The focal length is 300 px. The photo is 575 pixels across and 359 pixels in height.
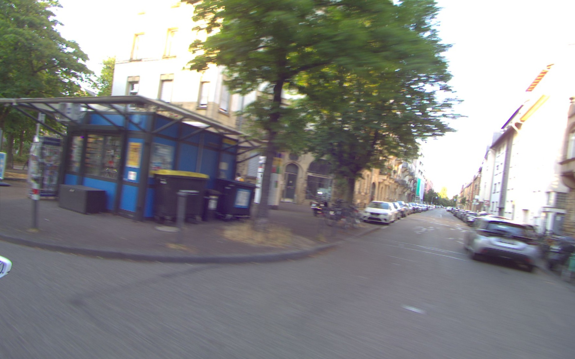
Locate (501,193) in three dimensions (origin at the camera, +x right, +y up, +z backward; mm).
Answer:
(29227, -763, -40666)

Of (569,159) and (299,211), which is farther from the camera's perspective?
(569,159)

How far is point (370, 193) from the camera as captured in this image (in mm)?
34320

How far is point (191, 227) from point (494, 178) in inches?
2126

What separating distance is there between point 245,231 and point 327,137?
6201 mm

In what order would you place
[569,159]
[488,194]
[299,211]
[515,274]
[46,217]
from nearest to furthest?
1. [46,217]
2. [515,274]
3. [299,211]
4. [569,159]
5. [488,194]

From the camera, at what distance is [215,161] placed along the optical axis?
958 centimetres

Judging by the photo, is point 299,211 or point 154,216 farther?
point 299,211

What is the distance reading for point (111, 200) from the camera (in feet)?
25.8

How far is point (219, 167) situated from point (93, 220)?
3.83 m

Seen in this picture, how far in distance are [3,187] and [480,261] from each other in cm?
1668

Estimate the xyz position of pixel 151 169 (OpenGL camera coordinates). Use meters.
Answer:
(-3.45, 0.44, -7.44)

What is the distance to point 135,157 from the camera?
24.7 feet

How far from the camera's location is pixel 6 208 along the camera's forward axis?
6.93m

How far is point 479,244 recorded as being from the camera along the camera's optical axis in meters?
9.57

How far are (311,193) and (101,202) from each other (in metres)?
22.3

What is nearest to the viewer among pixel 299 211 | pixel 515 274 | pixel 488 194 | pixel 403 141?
pixel 515 274

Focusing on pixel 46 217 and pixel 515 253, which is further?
pixel 515 253

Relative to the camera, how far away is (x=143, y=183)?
24.0ft

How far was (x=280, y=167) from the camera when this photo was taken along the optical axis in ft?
55.6

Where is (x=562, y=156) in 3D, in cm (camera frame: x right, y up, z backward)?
(2132, 236, -2301)

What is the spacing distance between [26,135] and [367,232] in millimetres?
38637

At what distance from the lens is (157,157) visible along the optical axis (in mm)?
7591
